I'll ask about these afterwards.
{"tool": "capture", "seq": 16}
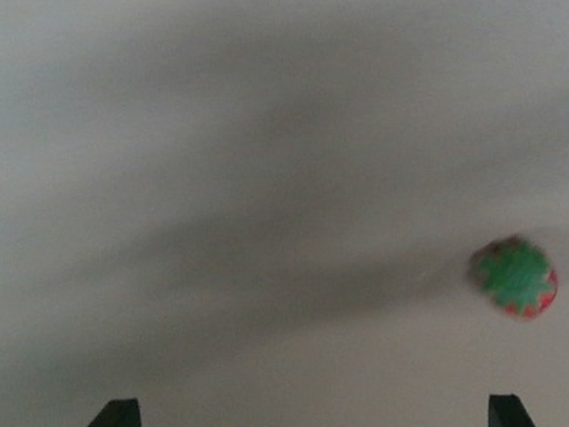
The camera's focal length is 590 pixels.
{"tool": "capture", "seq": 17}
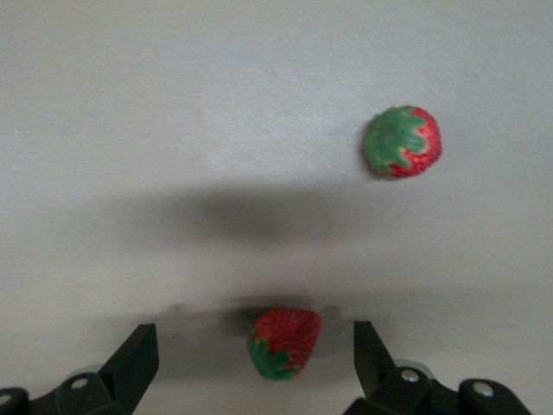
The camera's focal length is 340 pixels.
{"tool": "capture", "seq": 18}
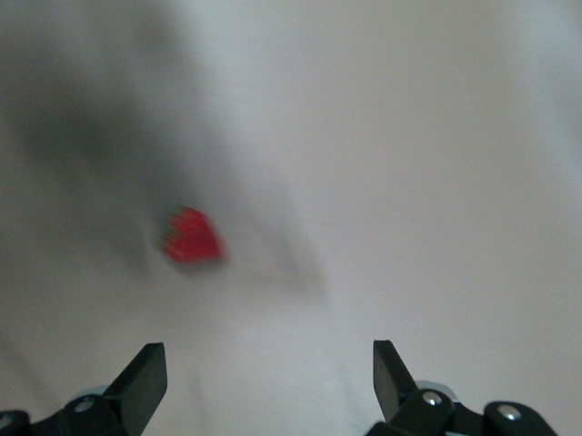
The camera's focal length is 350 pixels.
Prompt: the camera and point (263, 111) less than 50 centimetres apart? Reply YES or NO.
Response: YES

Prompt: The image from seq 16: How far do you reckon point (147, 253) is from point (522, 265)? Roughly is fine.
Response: Around 16 centimetres, point to point.

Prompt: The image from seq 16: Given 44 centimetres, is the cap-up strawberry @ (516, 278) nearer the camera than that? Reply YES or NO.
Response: YES

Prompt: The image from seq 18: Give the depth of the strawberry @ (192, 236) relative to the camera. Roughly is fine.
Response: The depth is 21 centimetres.

